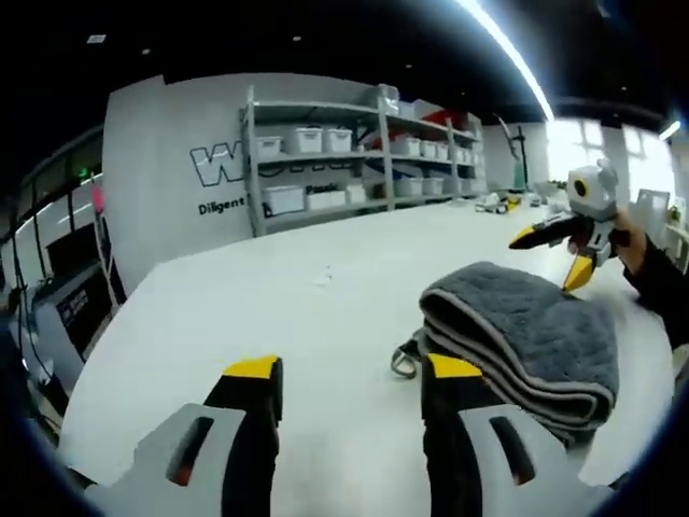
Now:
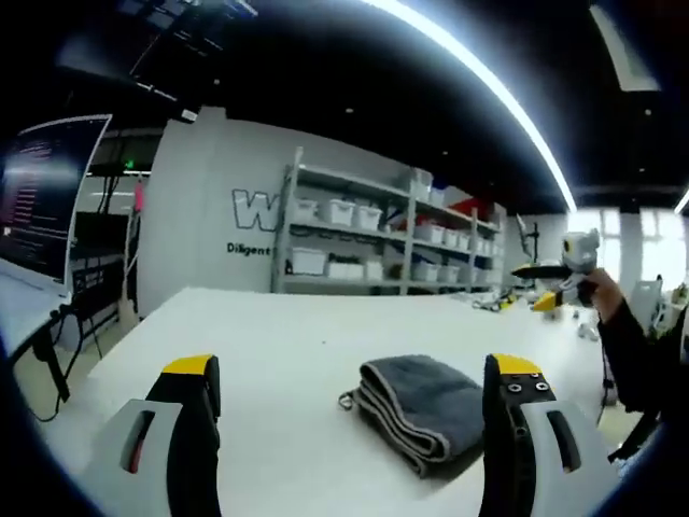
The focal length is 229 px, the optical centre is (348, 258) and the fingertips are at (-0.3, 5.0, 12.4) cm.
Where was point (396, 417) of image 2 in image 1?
[515, 374]
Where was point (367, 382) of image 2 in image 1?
[438, 323]
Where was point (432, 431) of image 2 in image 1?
[582, 383]
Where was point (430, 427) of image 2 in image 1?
[570, 376]
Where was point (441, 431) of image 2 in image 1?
[591, 378]
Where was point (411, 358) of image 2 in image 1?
[476, 267]
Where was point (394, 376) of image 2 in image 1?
[477, 301]
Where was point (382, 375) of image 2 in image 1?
[467, 305]
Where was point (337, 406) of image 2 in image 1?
[389, 374]
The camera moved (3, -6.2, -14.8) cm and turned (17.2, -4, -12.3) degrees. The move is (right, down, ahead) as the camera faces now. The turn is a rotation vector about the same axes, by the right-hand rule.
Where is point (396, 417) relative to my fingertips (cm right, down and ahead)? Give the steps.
Same point in image 1: (515, 374)
Lens distortion: too large to triangulate
Depth by eye ~ 21.4 cm
Right of the camera ~ 5.6 cm
Down from the camera ~ 18.5 cm
From the fingertips = (right, down, depth) - fingertips = (5.6, 18.5, 21.4) - (-0.3, 5.0, 12.4) = (5.9, 13.5, 9.0) cm
Between the fingers? no
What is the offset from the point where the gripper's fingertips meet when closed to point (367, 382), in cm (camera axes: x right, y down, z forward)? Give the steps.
Same point in image 1: (438, 323)
Lens distortion: large, but it mostly cancels out here
With the camera's turn undone = (438, 323) rotated by (-17.2, 4, 12.3) degrees = (446, 435)
Shift in x = 446 - 367 = 79 px
Pixels from centre = 446 - 348 = 98 px
Depth = (focal length * move right - pixels from centre * move ahead) / shift = (229 * 3 - 98 * (-14.8)) / 79 = (687 - (-1450.4)) / 79 = 2137.4 / 79 = 27.1 cm
Right of the camera ~ 2.6 cm
Down from the camera ~ 16.6 cm
From the fingertips = (right, down, depth) - fingertips = (2.6, 16.6, 27.1) - (-0.3, 5.0, 12.4) = (2.9, 11.6, 14.7) cm
Between the fingers? no
